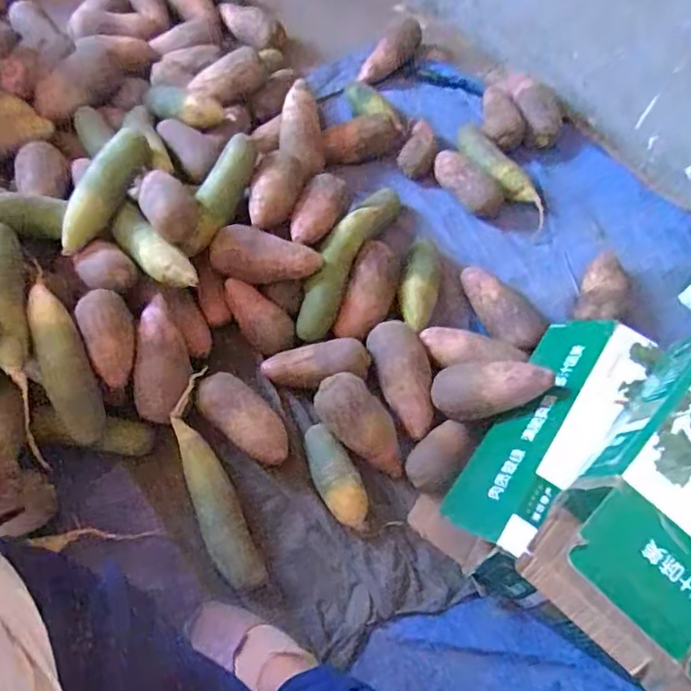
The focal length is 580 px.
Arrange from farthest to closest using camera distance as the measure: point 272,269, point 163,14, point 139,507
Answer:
point 163,14, point 272,269, point 139,507

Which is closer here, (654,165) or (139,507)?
(139,507)

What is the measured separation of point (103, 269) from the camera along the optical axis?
75.1 cm

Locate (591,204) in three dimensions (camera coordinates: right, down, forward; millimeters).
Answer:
(422, -242, 1033)

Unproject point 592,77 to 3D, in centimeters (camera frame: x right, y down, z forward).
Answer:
(43.3, -47.3, 106.4)

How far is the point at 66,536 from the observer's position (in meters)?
0.680

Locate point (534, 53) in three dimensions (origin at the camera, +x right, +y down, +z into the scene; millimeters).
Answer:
(357, -555, 1139)

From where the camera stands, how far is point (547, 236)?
3.264ft

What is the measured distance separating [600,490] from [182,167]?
28.84 inches

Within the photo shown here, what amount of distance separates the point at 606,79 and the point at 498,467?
748 millimetres

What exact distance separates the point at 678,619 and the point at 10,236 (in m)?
0.825

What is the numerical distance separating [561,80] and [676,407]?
0.780 meters

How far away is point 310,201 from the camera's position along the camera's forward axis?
0.834 metres

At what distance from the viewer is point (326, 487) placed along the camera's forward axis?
0.722 m

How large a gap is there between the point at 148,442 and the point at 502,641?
1.656ft

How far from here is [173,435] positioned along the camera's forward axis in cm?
74.6

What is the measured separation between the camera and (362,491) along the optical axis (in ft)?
2.391

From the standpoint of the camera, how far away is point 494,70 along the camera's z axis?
1166 millimetres

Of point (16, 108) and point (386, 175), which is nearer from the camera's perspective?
point (16, 108)

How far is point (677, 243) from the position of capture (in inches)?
38.74

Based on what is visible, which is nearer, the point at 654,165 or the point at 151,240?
the point at 151,240

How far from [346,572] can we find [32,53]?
97.1 cm

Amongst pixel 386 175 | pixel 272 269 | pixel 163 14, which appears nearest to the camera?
pixel 272 269
